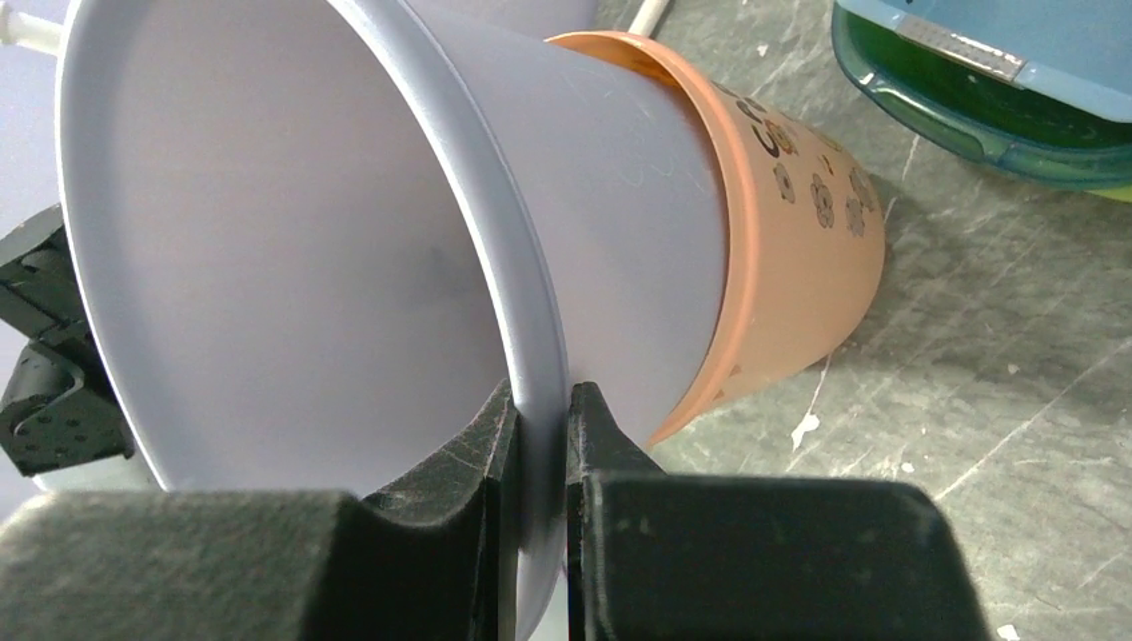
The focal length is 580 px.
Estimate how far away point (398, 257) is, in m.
0.282
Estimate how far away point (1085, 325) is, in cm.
33.9
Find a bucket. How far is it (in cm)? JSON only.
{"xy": [394, 199], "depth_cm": 27.4}
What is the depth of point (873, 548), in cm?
3.1
